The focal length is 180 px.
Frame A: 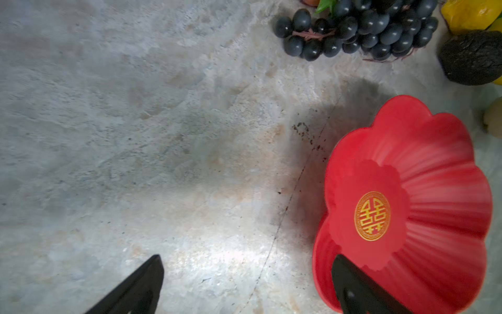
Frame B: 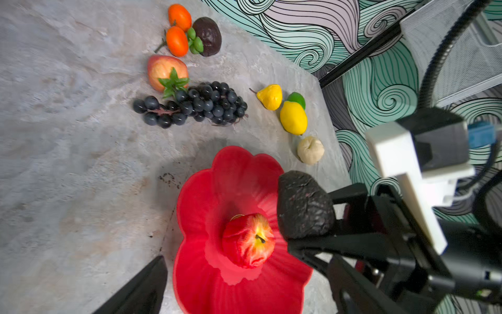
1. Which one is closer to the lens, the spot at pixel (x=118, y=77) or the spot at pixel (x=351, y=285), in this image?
The spot at pixel (x=351, y=285)
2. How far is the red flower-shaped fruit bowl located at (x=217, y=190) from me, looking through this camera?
11 inches
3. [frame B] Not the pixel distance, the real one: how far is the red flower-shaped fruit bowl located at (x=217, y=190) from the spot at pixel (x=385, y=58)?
31 inches
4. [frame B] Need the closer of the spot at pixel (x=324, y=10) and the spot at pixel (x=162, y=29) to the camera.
The spot at pixel (x=162, y=29)
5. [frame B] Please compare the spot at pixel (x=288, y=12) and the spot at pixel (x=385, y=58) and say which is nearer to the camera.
The spot at pixel (x=288, y=12)
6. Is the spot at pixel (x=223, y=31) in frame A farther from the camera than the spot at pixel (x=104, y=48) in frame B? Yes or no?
No
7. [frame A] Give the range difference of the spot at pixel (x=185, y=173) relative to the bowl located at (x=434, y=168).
-2 inches
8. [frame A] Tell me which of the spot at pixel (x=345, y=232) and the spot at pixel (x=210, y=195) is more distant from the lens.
The spot at pixel (x=345, y=232)
